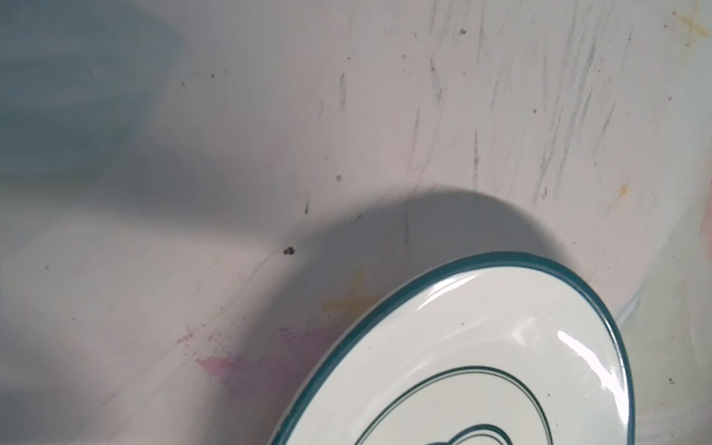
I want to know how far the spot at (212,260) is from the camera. About 4.8 in.
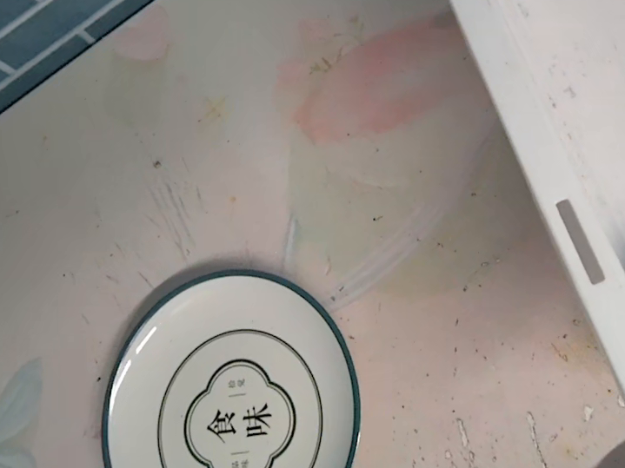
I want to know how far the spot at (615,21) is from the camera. About 15.7 in.
